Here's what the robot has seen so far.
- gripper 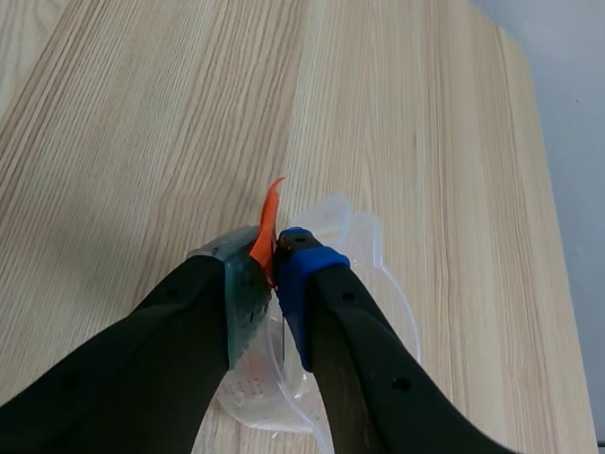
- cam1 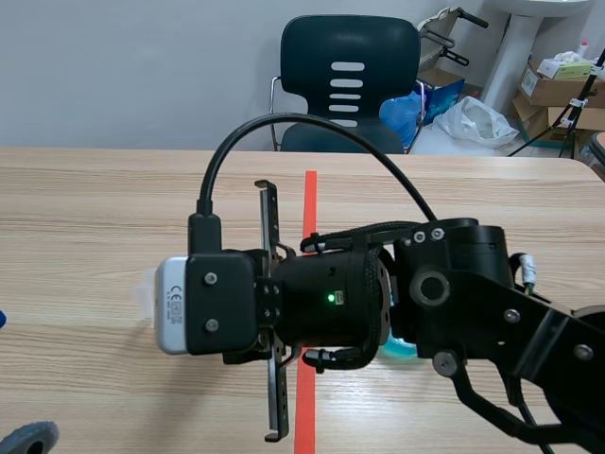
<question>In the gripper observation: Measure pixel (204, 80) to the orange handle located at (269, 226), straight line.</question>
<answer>Approximately 229 mm.</answer>
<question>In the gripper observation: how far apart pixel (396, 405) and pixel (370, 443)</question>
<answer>Approximately 7 mm.</answer>
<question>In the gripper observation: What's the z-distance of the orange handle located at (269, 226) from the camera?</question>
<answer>Approximately 126 mm.</answer>
